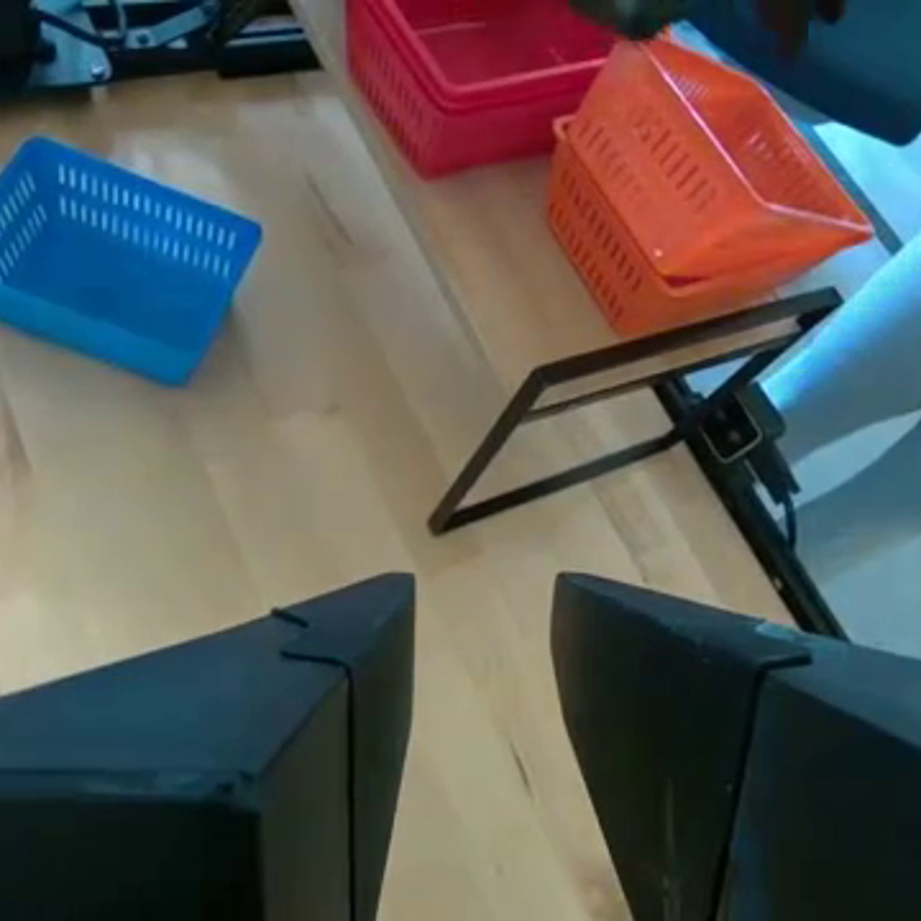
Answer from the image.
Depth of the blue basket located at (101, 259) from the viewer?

55.5 cm or so.

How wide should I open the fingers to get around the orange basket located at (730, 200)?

12.2 cm

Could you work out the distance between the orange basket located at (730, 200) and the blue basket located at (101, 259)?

approx 40.1 cm

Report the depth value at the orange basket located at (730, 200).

The camera is 35.2 cm from the orange basket located at (730, 200).

